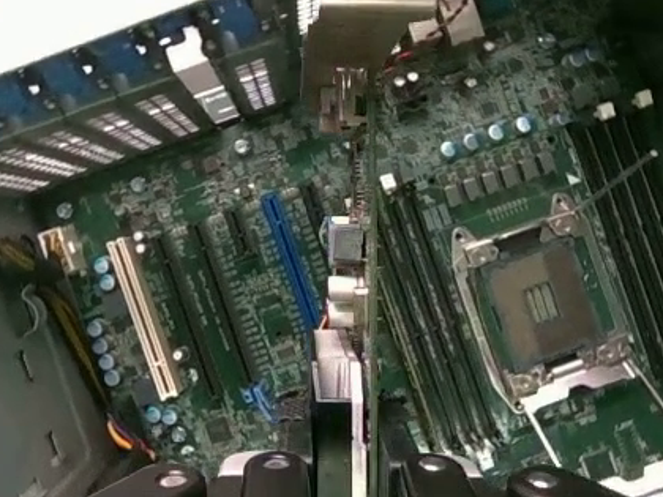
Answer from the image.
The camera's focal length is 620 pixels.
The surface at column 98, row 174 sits 0.324 metres from the camera.
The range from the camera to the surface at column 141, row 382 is 0.323 metres.
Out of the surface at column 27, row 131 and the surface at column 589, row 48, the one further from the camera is the surface at column 589, row 48.
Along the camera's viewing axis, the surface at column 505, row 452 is 0.331 metres out.
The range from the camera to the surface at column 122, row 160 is 0.317 metres.
